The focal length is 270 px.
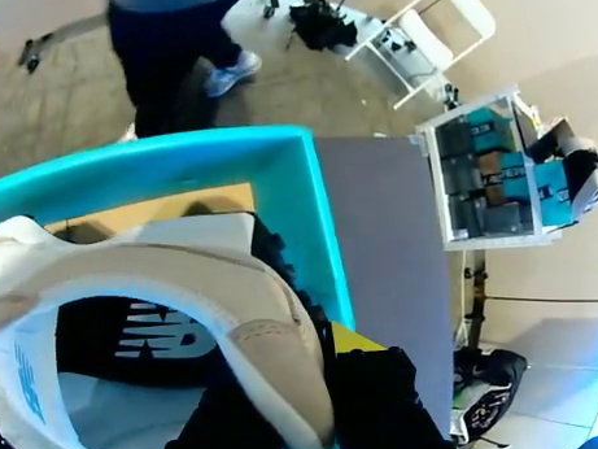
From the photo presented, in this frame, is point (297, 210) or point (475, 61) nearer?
point (297, 210)

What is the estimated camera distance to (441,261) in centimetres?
43.1

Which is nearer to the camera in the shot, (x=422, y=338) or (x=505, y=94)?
(x=422, y=338)

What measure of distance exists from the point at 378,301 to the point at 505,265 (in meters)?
1.701

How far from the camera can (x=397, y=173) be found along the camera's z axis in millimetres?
403

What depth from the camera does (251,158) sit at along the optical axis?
208 millimetres

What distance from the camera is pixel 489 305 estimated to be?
1.557 m

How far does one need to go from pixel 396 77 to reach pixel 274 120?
1021 millimetres

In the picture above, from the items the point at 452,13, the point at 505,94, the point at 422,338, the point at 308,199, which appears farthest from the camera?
the point at 452,13

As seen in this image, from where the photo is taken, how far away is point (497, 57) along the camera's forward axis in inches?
47.15

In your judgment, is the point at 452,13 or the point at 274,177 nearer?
the point at 274,177

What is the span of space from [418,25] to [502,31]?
59.0 cm

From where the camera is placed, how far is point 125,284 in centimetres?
6.9

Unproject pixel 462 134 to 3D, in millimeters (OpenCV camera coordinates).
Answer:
(924, -515, 1295)

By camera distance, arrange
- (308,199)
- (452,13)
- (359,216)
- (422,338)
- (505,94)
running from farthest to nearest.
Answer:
(452,13), (505,94), (422,338), (359,216), (308,199)

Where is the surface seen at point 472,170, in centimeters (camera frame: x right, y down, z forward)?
(95.3, -29.7, 126.7)

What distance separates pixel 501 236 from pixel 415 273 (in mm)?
1112

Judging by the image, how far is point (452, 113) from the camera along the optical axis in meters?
1.324

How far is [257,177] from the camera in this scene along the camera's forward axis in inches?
10.56

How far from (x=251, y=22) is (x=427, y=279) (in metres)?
1.461

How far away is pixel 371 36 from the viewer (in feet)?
4.341

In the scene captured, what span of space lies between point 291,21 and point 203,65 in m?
0.630

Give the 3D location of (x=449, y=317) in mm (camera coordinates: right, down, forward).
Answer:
(277, 174, 432)
